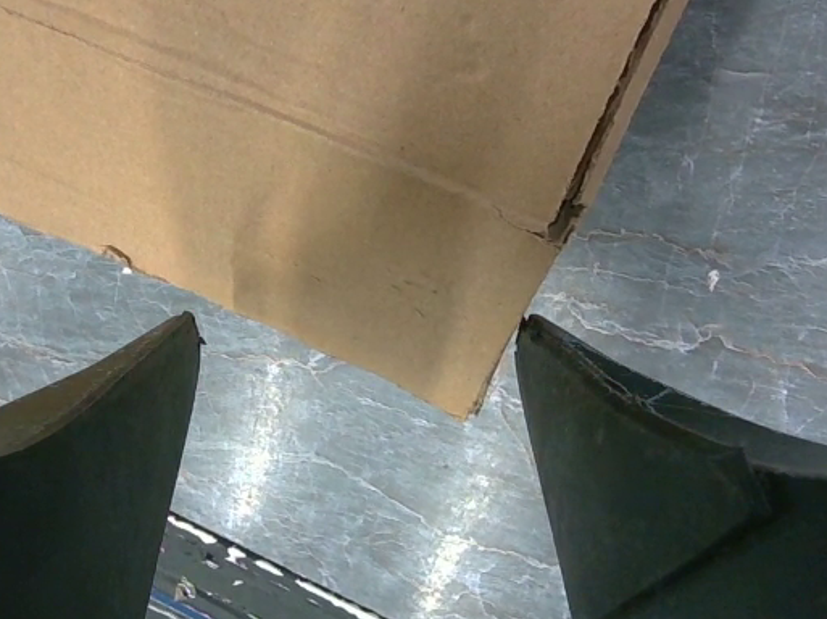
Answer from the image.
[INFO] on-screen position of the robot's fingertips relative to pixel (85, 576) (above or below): above
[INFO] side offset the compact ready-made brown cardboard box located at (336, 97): left: 3 millimetres
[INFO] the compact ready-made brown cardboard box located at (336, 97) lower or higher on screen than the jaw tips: higher
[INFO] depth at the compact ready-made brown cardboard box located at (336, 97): 128 millimetres
